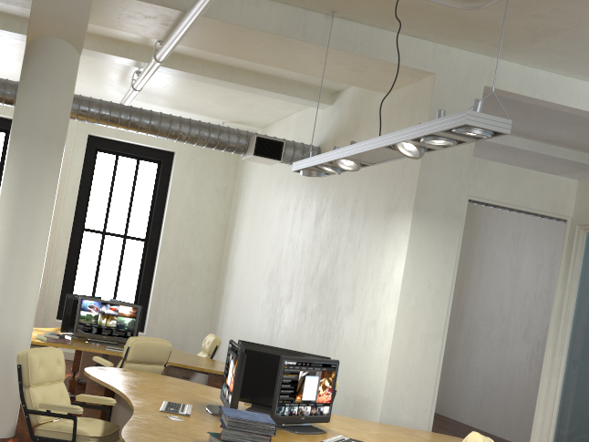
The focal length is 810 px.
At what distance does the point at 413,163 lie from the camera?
8369 millimetres

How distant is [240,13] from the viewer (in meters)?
7.63

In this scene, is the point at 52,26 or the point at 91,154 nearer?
the point at 52,26

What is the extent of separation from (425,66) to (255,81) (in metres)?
2.84

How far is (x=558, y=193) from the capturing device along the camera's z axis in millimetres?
8737

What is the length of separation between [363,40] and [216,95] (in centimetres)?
417

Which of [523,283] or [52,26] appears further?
[523,283]

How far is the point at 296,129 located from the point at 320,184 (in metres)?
1.61

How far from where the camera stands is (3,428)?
7.05 m

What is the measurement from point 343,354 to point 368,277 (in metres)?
0.94

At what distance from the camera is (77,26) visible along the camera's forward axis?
7.25 m

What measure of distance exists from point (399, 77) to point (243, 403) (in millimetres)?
3765

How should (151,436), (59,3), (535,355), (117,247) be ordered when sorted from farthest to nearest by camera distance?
1. (117,247)
2. (535,355)
3. (59,3)
4. (151,436)

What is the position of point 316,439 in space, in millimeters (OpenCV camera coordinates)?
(157, 1583, 5838)

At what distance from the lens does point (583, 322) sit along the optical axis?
842 cm

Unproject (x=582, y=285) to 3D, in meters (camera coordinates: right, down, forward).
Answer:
(2.87, 0.67, 8.56)

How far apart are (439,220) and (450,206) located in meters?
0.19

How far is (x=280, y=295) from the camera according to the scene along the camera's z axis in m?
11.3

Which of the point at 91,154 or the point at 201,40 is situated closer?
the point at 201,40

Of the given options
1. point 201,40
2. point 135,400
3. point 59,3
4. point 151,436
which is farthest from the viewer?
point 201,40

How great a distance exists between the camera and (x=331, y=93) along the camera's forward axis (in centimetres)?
1081

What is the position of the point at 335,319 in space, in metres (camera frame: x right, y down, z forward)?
(0.45, 1.14, 9.41)

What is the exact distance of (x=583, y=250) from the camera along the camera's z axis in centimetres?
864
